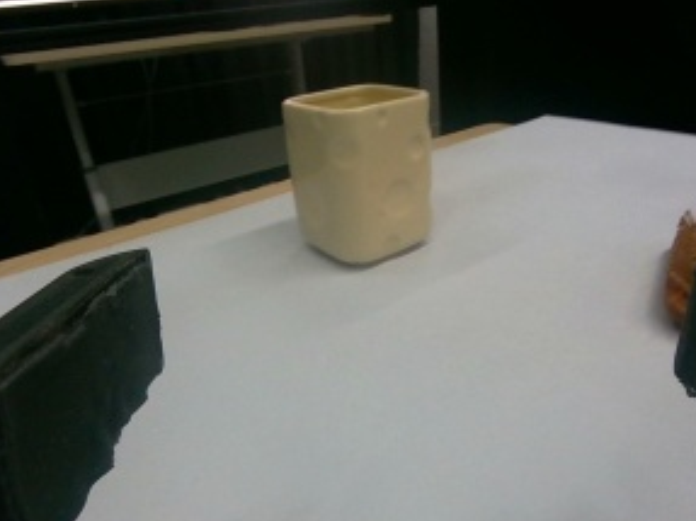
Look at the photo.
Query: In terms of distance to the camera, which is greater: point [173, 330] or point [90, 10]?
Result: point [90, 10]
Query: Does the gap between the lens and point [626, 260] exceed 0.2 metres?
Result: yes
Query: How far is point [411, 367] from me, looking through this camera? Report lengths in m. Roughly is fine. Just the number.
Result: 0.27
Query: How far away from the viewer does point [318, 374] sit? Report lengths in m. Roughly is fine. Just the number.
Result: 0.27
